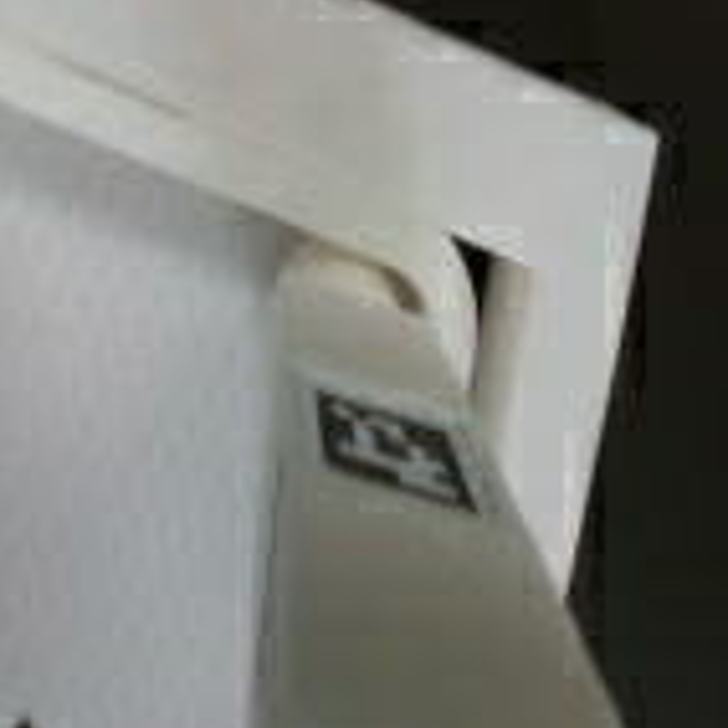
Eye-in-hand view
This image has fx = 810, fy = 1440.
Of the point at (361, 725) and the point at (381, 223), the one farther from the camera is the point at (381, 223).
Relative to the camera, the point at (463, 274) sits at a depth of 16.6 cm.
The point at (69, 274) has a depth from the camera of 18.5 cm.
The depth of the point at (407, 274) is 16.8 cm.
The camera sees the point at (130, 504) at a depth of 19.6 cm.
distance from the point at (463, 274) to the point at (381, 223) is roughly 1.8 cm
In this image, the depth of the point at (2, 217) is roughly 18.1 cm.
